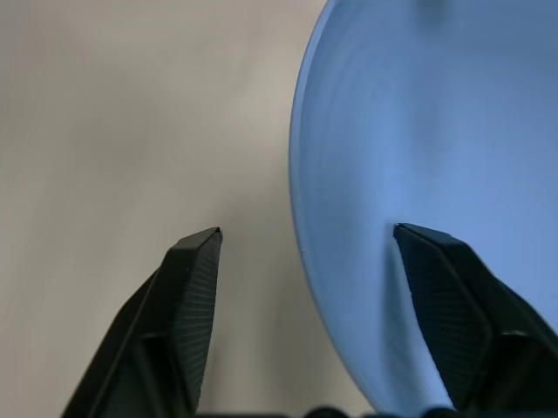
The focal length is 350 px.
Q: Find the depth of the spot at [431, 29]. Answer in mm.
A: approximately 115mm
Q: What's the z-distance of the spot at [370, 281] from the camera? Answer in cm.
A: approximately 10.1cm
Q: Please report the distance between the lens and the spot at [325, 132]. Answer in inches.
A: approximately 4.0in
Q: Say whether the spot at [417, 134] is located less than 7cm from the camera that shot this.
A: no
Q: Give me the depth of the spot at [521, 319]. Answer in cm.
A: approximately 6.2cm
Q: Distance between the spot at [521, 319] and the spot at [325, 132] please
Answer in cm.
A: approximately 6.5cm
